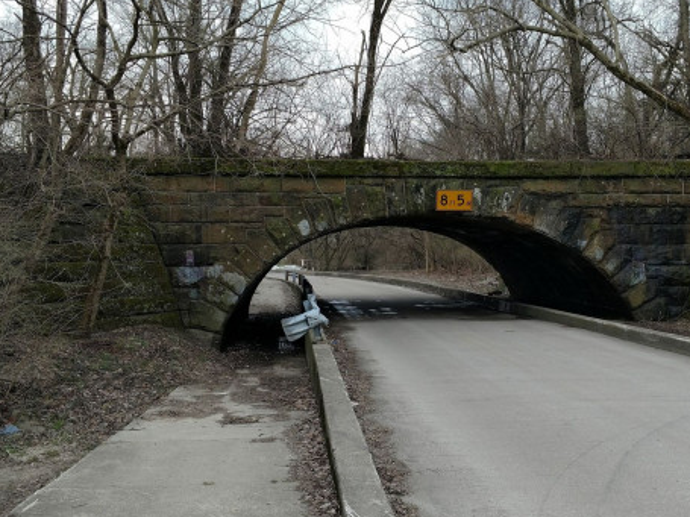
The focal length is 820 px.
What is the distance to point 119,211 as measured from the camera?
11.7 meters

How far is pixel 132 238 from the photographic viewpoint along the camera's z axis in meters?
13.3

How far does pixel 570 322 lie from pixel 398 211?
3914 millimetres

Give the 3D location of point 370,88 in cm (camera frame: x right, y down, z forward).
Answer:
(56, -366, 1764)

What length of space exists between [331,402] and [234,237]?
6.94 meters

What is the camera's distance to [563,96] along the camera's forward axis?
26933 mm

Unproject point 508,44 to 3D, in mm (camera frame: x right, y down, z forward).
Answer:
(5776, -7546, 28534)

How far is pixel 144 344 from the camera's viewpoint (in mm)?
11491

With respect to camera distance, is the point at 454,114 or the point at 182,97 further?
the point at 454,114

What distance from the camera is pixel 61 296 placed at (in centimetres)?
1243

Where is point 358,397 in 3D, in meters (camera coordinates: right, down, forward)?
(0.14, 1.40, 8.29)

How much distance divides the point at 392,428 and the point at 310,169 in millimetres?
7635

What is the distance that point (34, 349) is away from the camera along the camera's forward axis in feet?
28.9

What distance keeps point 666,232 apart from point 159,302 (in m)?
9.15

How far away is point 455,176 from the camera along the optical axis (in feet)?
48.2

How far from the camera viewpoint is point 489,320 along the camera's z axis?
1739cm

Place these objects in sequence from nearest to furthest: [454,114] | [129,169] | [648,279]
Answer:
[129,169]
[648,279]
[454,114]

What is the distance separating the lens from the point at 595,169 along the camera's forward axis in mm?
14883

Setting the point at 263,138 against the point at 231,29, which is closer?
the point at 231,29

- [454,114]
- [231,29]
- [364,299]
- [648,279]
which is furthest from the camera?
[454,114]

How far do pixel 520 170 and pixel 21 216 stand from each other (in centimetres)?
845

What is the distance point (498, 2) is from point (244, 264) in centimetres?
1211
